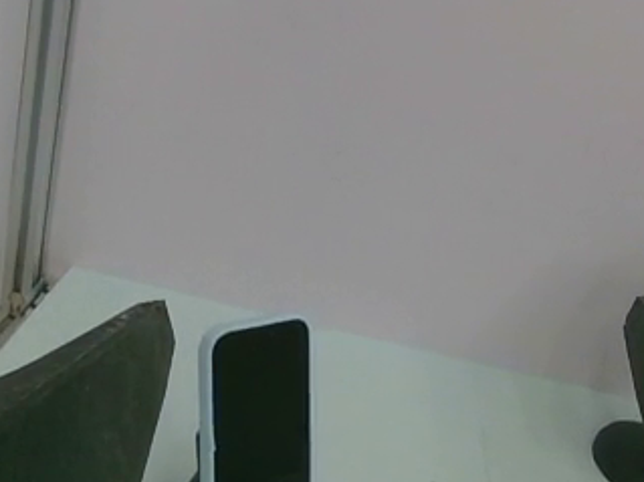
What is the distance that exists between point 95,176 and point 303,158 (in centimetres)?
20.3

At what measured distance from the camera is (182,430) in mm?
651

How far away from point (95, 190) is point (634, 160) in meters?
0.521

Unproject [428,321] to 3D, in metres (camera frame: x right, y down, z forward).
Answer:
(0.112, 0.084, 0.819)

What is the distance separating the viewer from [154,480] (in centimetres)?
59.7

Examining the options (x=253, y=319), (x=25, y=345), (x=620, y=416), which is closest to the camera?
(x=253, y=319)

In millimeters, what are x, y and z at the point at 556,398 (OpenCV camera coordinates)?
(244, 164, 806)

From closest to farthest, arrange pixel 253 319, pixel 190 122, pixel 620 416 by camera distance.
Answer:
1. pixel 253 319
2. pixel 190 122
3. pixel 620 416

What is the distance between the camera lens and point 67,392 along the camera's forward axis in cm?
11.0

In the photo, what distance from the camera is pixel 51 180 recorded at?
2.586 ft

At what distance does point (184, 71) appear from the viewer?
730mm

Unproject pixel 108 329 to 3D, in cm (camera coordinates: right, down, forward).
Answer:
(-3.4, 1.4, 13.0)

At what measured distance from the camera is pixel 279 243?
0.796 m

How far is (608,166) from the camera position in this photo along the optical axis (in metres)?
0.728

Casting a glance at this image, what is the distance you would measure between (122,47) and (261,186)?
0.586ft

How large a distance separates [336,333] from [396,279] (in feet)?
0.283

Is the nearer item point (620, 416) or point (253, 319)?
point (253, 319)

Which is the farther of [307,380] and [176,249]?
[176,249]

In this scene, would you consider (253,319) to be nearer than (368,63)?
Yes

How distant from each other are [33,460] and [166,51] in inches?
26.10

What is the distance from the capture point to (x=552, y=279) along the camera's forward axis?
2.576 feet

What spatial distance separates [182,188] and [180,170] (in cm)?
1.9

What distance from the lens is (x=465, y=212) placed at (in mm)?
763
